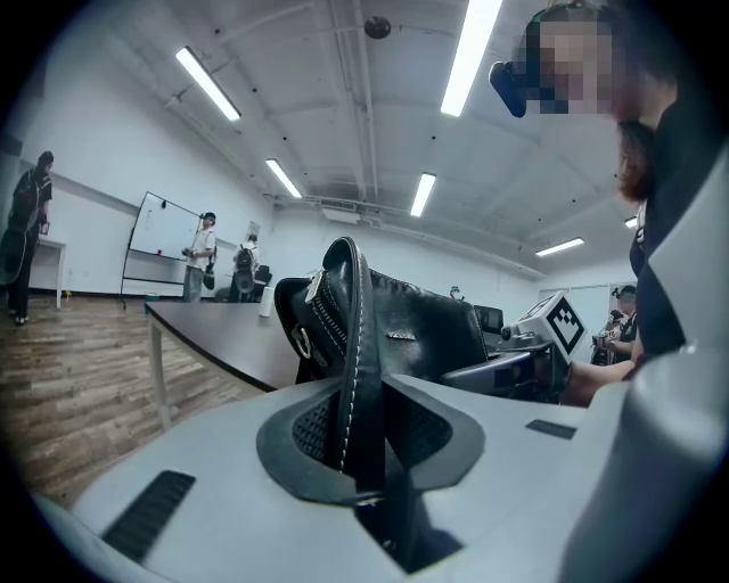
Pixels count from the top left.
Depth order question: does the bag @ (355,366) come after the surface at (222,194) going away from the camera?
nope
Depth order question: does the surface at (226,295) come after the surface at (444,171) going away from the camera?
yep
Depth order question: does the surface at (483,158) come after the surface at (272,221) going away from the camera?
nope
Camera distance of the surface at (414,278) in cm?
437
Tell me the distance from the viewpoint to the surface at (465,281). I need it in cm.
425
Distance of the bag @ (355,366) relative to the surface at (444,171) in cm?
387
